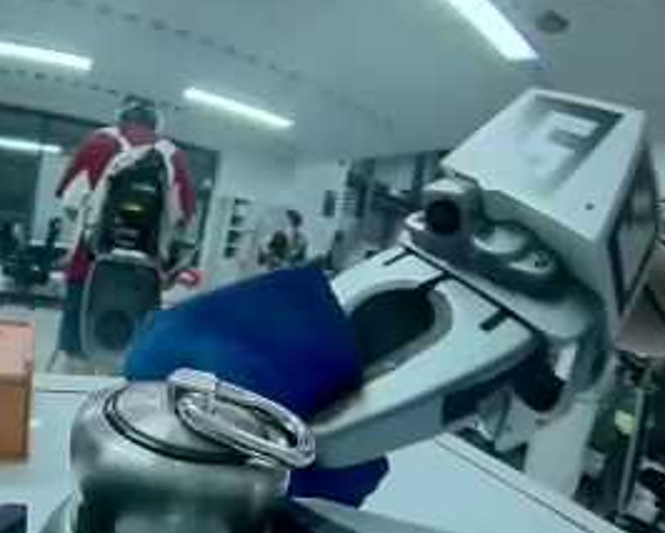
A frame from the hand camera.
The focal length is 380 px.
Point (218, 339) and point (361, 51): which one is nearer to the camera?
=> point (218, 339)
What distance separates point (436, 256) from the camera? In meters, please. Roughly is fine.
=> 0.20
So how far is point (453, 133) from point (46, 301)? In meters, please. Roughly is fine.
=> 5.23
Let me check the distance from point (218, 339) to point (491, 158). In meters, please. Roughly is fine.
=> 0.14
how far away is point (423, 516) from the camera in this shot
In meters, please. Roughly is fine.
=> 0.32
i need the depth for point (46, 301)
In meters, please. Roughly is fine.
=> 3.59
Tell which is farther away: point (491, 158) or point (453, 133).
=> point (453, 133)
